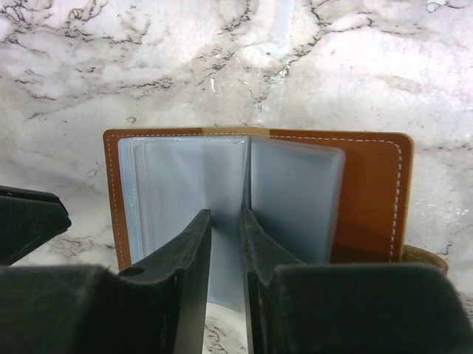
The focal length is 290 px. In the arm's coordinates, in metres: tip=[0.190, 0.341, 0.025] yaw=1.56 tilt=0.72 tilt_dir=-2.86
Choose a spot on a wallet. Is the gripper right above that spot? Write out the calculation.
Wallet: pixel (326, 192)
Going straight down, the gripper lands at: (226, 216)
Offset right in the picture: about 0.049 m
Offset up in the picture: about 0.017 m
Picture right, in the arm's axes = (cos(yaw), sin(yaw)) = (cos(1.56), sin(1.56)) = (0.011, 1.000)
Picture up, in the arm's axes = (-sin(yaw), cos(yaw)) = (-1.000, 0.011)
Move = offset right * picture right + offset up * picture up = 0.049 * (0.011, 1.000) + 0.017 * (-1.000, 0.011) = (-0.016, 0.049) m
Goal = tip + move = (0.190, 0.341) + (-0.016, 0.049) = (0.174, 0.390) m
Length of the move = sqrt((-0.016)^2 + 0.049^2) = 0.052 m
Lined up (within 0.02 m)? 0.052 >= 0.02, so no
